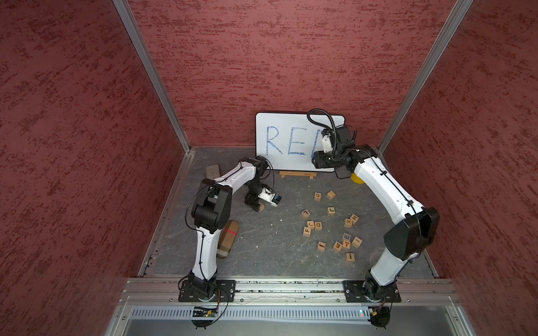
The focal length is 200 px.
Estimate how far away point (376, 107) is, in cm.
105.6
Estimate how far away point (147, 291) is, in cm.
76.8
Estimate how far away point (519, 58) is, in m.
0.565
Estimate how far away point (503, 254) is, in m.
0.600
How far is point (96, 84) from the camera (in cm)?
63.9
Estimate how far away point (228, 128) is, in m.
1.167
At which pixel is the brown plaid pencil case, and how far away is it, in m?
(226, 242), 0.842 m
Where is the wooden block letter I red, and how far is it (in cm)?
(321, 246), 84.0 cm
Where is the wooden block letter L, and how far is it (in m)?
(305, 214), 0.928 m
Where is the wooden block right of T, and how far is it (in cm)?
(356, 242), 85.2 cm
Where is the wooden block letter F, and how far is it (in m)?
(307, 231), 0.880 m
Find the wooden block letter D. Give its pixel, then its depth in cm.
(318, 226), 89.6 cm
